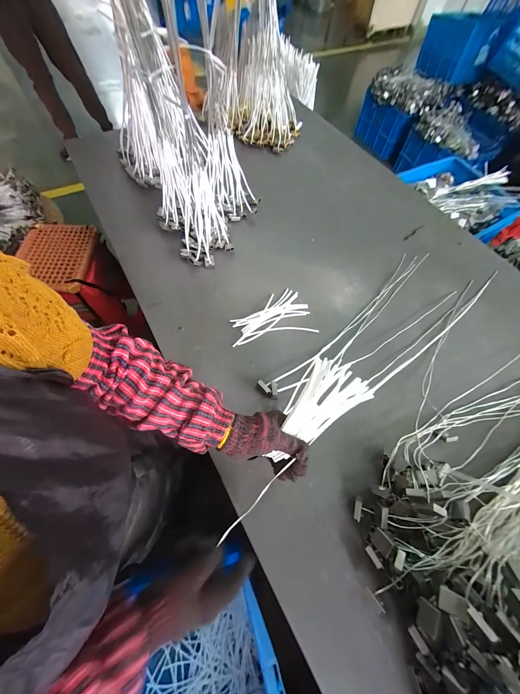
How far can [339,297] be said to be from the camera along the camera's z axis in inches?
26.59

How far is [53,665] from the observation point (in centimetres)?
16.7

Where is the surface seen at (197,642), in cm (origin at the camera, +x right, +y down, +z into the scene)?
(-17.4, 81.9, 65.6)

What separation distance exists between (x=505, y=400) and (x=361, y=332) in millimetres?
354

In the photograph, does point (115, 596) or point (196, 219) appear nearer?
point (115, 596)

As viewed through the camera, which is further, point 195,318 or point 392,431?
point 195,318

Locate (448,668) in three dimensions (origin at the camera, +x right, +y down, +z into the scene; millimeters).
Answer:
(232, 398, 299)

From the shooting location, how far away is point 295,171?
1048 millimetres

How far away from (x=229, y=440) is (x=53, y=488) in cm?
21.9

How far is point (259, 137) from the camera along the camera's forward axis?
1034 millimetres

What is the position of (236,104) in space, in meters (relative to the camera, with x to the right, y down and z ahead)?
(-0.106, -1.037, 1.072)

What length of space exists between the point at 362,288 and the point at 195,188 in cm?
50.2

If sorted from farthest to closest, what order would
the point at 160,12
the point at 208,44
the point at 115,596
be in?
the point at 160,12, the point at 208,44, the point at 115,596

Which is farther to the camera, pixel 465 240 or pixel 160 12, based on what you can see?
pixel 465 240

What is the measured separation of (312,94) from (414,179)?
79.5cm

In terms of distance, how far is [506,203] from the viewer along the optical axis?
1089mm

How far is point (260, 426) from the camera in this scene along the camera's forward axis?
0.36 m

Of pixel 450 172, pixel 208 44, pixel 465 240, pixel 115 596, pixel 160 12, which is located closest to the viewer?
pixel 115 596

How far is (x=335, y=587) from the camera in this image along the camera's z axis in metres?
0.41

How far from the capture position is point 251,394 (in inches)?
21.12

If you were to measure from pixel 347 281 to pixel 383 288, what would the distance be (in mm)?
97

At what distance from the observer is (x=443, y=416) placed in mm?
542

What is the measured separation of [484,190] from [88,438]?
1.71 m
